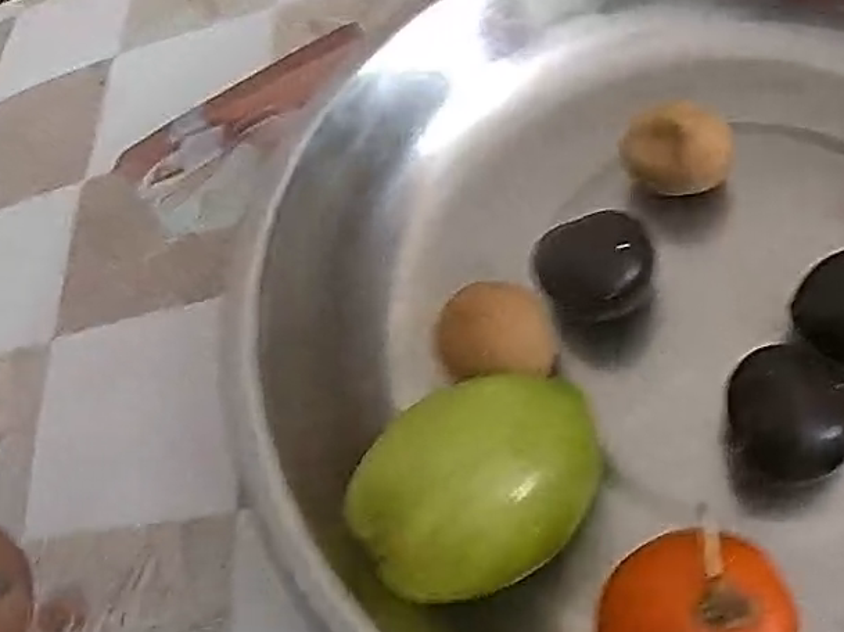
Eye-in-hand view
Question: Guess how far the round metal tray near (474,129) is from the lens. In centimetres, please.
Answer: 21.7 cm

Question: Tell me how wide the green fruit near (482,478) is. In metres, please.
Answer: 0.047 m

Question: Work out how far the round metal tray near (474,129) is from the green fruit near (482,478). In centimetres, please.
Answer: 11.3 cm

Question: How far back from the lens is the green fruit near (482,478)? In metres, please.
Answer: 0.147 m

